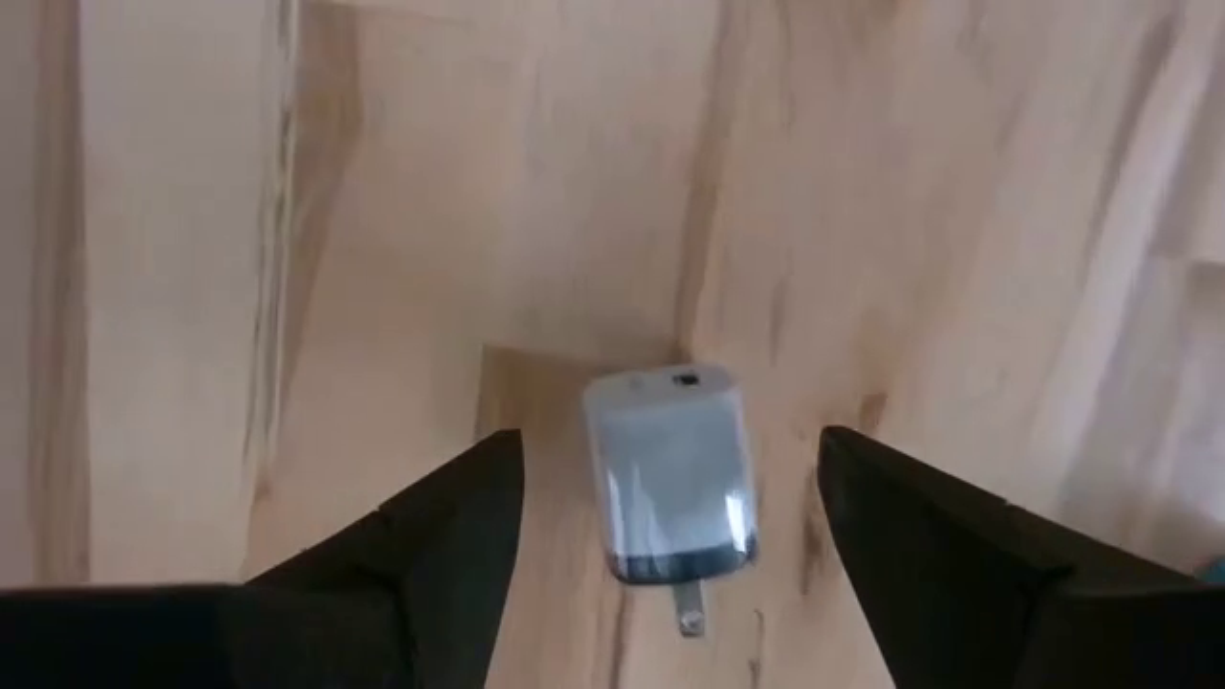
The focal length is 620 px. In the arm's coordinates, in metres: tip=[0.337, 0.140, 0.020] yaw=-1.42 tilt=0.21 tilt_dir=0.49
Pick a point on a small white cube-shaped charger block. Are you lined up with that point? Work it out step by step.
Small white cube-shaped charger block: at (665, 412)
Going straight down, the gripper lands at: (688, 452)
Gap right in the picture: about -0.004 m
Gap up in the picture: about 0.008 m
Picture right, in the arm's axes = (cos(yaw), sin(yaw)) = (cos(-1.42), sin(-1.42)) = (0.150, -0.989)
Picture up, in the arm's axes = (-sin(yaw), cos(yaw)) = (0.989, 0.150)
Move = gap right * picture right + gap up * picture up = -0.004 * (0.150, -0.989) + 0.008 * (0.989, 0.150) = (0.007, 0.005) m
New position = tip + move = (0.337, 0.140) + (0.007, 0.005) = (0.344, 0.145) m
Distance to move = sqrt(0.007^2 + 0.005^2) = 0.009 m
Lined up (within 0.02 m)? 0.009 < 0.02, so yes
